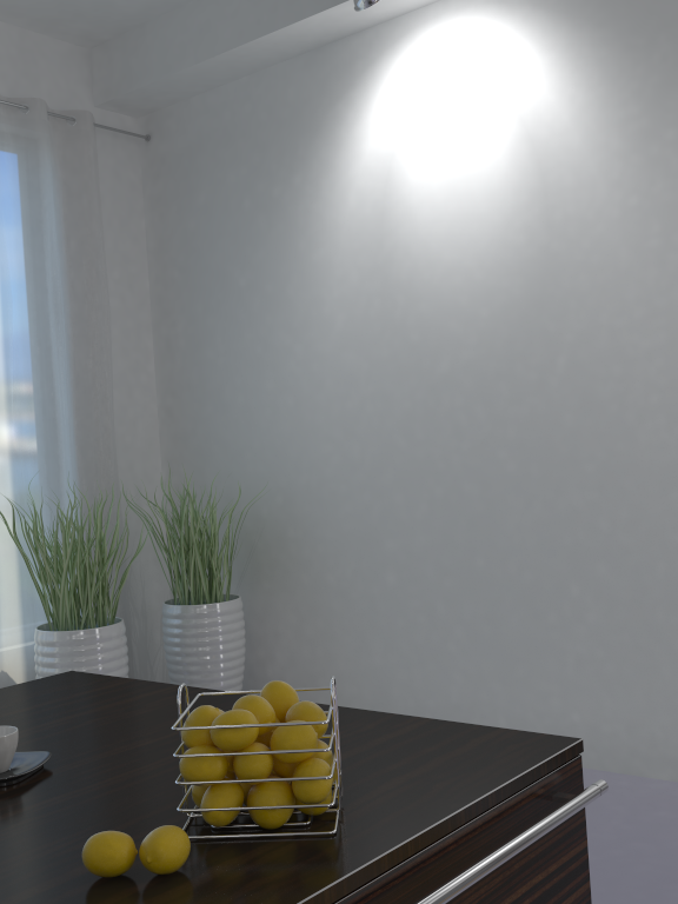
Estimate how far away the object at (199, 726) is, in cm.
135.6
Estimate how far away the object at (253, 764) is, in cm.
132.9
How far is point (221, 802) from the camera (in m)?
1.300
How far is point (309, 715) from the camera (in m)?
1.365
